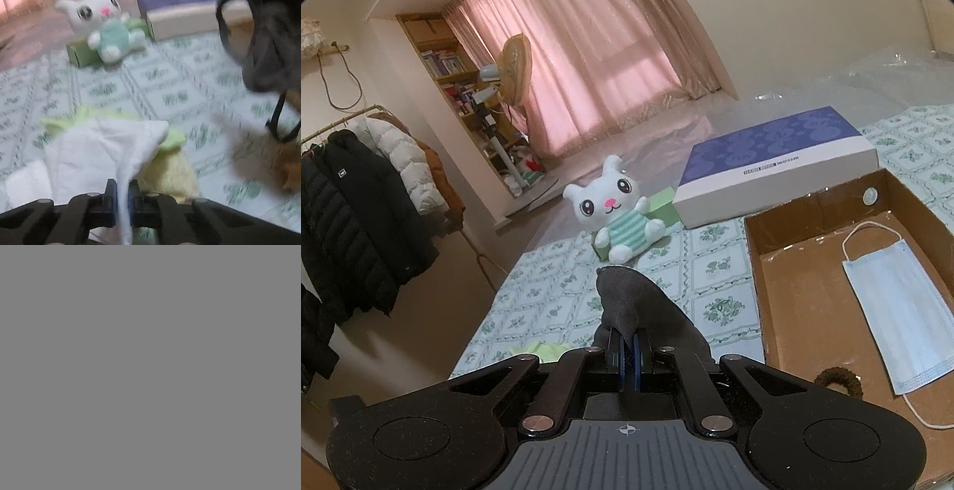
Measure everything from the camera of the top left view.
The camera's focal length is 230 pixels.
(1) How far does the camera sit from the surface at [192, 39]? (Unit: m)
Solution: Approximately 0.482 meters.
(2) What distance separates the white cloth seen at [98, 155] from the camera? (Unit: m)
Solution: Roughly 0.172 meters.
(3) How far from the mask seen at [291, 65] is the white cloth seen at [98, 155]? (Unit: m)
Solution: Close to 0.170 meters.
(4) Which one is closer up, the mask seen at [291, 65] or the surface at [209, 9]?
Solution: The mask seen at [291, 65] is in front.
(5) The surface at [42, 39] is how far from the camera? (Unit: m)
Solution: 0.723 meters from the camera.
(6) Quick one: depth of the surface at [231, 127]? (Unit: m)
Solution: Somewhere near 0.274 meters.
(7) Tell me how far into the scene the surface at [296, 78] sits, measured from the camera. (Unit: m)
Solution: 0.146 meters.
